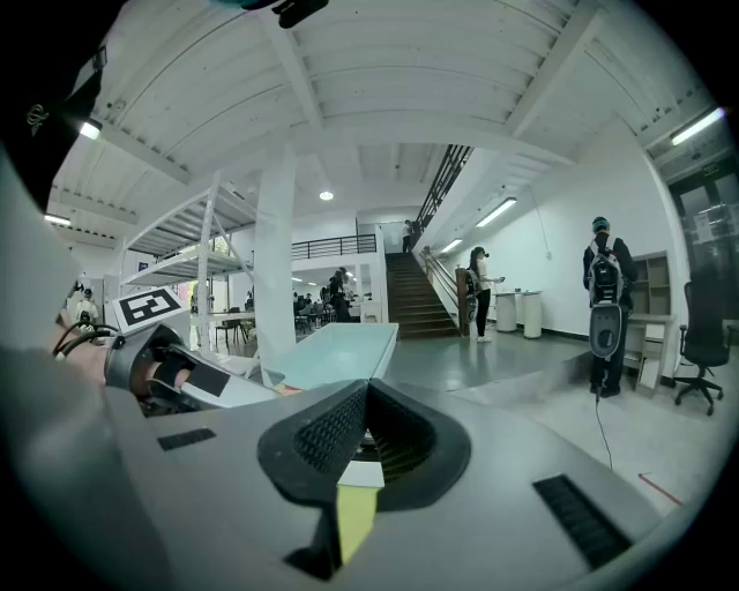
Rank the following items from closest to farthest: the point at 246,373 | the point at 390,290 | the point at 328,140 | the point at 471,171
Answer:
the point at 246,373, the point at 328,140, the point at 471,171, the point at 390,290

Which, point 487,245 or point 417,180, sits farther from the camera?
point 417,180

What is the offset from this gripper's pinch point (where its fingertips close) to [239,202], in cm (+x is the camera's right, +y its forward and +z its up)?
(-105.4, 104.3, 82.2)

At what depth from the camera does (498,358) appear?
180.9 cm

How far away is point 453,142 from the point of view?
1.35 metres

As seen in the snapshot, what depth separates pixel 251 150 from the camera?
1.32m

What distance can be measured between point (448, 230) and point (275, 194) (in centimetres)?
401.2

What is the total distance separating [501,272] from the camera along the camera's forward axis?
10.533 ft

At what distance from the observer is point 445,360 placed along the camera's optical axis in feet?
6.71

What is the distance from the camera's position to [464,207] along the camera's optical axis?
110.95 inches

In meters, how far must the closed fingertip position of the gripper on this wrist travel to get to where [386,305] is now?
3.11

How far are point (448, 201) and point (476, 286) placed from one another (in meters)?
1.81

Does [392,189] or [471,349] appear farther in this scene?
[392,189]

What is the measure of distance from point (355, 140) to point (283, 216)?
1026 mm

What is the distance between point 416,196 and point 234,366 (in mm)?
7888

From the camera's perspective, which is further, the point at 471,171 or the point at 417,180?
the point at 417,180

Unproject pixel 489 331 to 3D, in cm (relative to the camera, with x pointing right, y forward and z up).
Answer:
(239.3, 300.4, -72.4)

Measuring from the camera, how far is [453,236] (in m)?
4.55

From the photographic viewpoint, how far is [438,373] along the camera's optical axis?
5.747 ft

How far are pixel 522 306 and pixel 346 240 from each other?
6.25 m

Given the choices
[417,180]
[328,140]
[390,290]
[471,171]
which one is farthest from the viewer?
[417,180]

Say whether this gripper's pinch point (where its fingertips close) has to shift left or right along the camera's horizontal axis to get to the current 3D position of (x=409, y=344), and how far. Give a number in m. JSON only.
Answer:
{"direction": "right", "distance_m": 0.726}

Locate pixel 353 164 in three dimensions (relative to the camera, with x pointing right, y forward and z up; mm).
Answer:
(-470, 5066, 4421)

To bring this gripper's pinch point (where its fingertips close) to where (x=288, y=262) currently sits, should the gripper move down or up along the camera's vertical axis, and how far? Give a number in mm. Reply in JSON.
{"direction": "up", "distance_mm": 336}

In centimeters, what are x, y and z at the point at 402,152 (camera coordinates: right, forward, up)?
(114.6, 478.2, 473.1)

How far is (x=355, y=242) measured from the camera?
6990mm

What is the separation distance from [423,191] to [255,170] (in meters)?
6.91
